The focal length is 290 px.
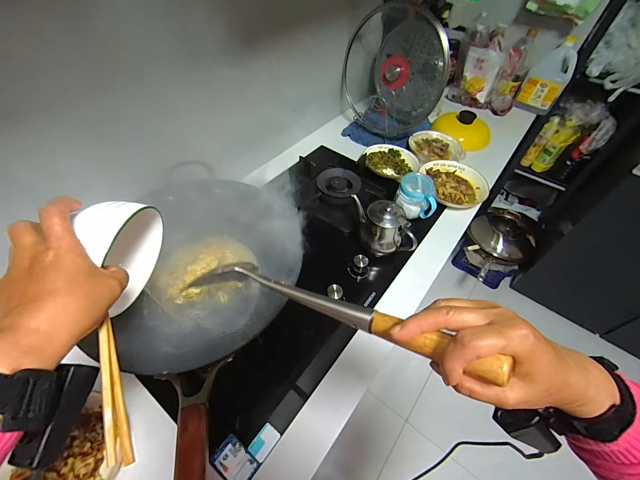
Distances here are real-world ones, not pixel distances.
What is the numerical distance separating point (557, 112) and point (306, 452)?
1.634 metres

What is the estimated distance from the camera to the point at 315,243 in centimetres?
74.4

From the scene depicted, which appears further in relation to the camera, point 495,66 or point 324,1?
point 495,66

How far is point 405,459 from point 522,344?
1.200m

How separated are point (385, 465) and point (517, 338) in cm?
125.2

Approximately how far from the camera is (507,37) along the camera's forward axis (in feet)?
3.819

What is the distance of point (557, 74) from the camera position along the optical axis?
1144mm

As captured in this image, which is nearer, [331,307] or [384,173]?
[331,307]

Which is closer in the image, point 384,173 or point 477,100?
point 384,173

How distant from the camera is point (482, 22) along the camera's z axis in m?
1.151

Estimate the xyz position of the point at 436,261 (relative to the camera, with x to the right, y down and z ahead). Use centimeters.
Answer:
(28.7, 5.2, 72.3)

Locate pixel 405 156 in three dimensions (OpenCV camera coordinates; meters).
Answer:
(0.272, -0.265, 0.933)

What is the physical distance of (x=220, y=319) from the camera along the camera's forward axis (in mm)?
503

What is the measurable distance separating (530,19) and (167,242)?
4.714ft

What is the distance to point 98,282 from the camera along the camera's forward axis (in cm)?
25.0

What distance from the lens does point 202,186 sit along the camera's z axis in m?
0.596

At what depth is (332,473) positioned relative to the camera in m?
1.191

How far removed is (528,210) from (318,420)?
66.18 inches

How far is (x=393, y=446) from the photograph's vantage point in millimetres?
1156

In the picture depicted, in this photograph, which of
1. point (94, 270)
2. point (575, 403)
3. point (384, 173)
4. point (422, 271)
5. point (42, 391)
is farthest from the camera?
point (384, 173)

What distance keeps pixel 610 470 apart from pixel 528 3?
1.420m

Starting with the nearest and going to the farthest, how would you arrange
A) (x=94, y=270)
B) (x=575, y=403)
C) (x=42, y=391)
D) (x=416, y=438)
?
(x=42, y=391) < (x=575, y=403) < (x=94, y=270) < (x=416, y=438)

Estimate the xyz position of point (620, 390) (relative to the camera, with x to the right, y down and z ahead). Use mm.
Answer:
(236, 118, 231)
